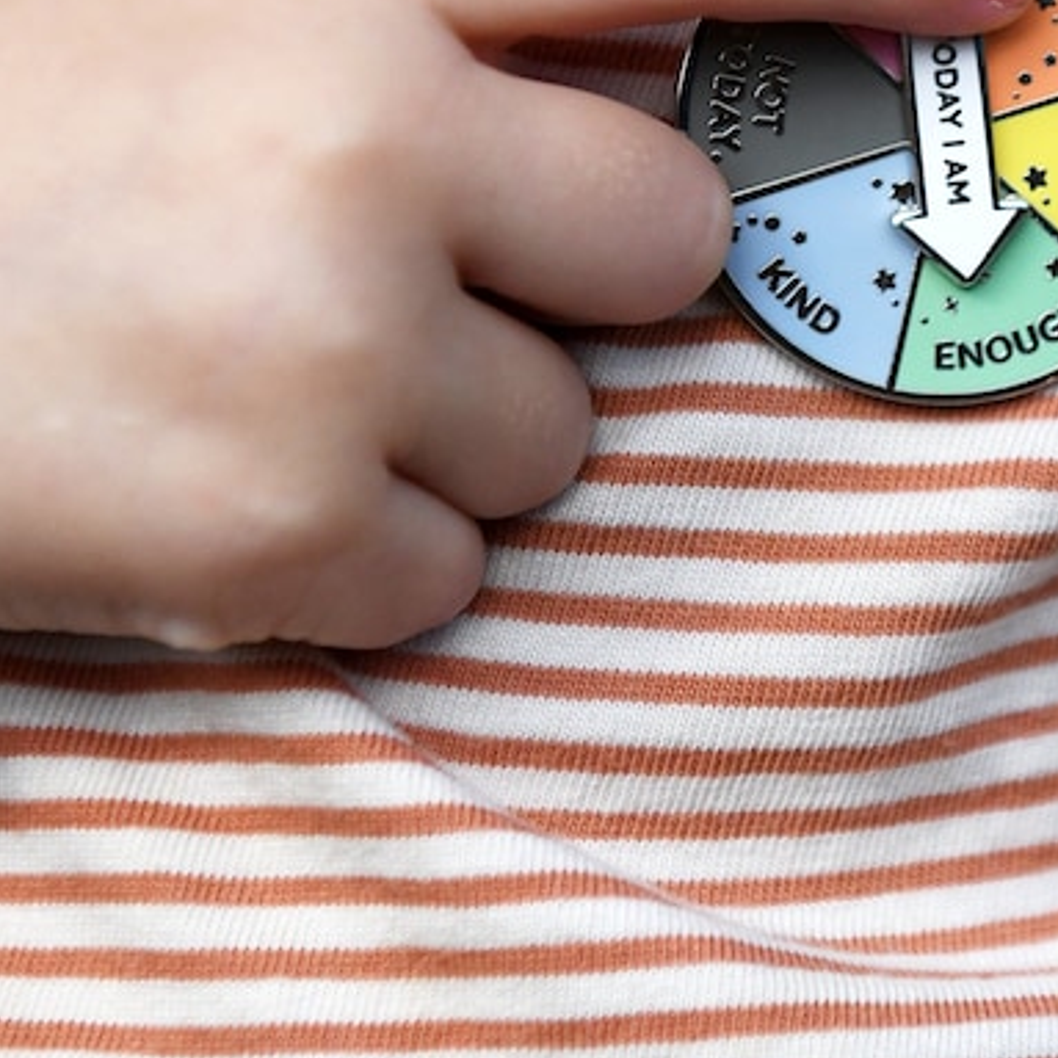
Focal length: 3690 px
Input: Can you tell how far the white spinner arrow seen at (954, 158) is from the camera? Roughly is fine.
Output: Approximately 26 cm
